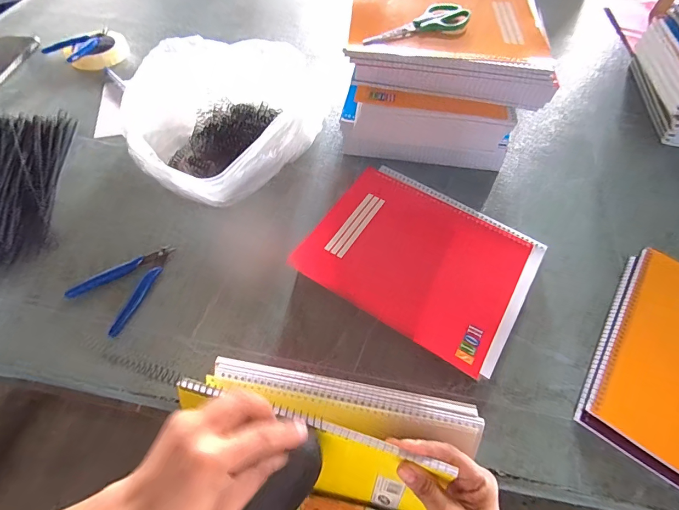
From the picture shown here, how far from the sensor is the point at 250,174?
1.605ft

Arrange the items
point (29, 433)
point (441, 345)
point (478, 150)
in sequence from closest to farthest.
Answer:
point (441, 345)
point (478, 150)
point (29, 433)

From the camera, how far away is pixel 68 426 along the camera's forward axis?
1.221 m

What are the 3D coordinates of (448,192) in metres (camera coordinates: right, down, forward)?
(0.164, -0.094, 0.544)

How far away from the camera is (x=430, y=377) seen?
40.2 cm

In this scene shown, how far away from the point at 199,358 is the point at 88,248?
224 mm

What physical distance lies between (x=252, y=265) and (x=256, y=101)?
308mm

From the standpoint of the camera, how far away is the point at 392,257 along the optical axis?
0.457 meters

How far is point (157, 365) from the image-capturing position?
41.8 cm

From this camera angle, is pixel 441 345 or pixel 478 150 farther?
pixel 478 150

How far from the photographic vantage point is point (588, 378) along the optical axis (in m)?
0.397

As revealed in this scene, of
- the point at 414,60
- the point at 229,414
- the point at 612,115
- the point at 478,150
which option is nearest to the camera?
the point at 229,414

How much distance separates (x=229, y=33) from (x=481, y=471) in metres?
0.900

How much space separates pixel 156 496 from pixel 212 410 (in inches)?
2.27

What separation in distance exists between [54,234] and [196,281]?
0.703 feet

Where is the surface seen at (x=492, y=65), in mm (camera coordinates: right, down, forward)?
(187, -232, 437)

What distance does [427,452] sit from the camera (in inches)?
11.92

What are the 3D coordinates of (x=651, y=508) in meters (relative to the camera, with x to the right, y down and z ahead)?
(0.289, 0.233, 0.343)

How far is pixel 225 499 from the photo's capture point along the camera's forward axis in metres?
0.262

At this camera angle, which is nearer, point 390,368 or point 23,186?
point 390,368

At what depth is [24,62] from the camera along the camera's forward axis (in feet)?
2.330

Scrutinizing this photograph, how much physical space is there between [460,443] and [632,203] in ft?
1.516

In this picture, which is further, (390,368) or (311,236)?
(311,236)
